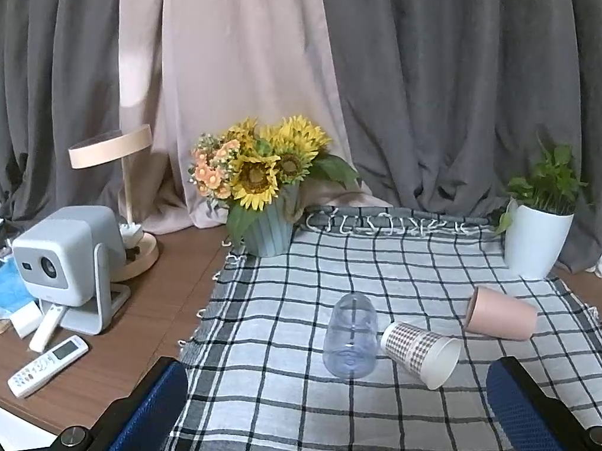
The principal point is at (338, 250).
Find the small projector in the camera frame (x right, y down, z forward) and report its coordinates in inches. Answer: (-15.5, 0.4, 16.7)
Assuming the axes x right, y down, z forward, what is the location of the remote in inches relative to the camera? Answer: (-17.4, 6.7, 16.2)
